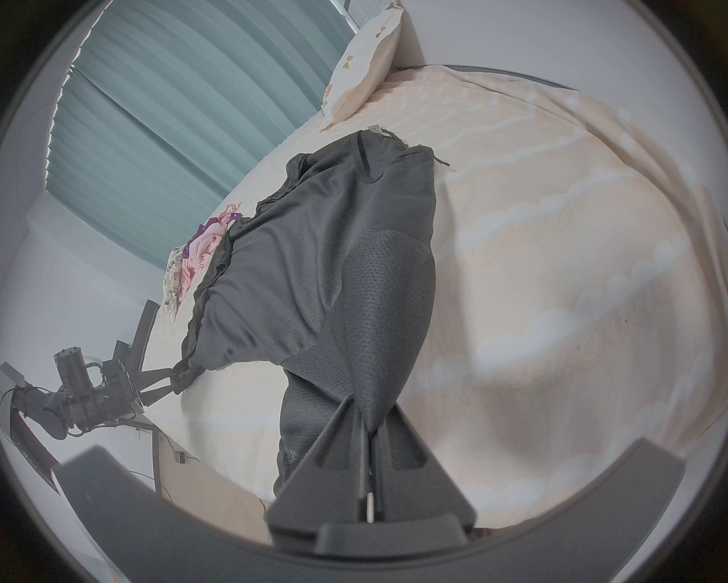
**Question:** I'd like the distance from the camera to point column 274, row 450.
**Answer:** 5.2 inches from the camera.

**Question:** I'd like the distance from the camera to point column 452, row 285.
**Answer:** 4.6 inches from the camera.

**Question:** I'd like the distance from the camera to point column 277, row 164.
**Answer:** 23.5 inches from the camera.

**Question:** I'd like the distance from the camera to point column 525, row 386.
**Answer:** 2.9 inches from the camera.

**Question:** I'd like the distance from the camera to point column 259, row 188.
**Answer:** 22.1 inches from the camera.

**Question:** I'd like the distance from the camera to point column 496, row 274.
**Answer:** 4.1 inches from the camera.

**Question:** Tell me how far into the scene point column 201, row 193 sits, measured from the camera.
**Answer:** Somewhere near 52.6 inches.

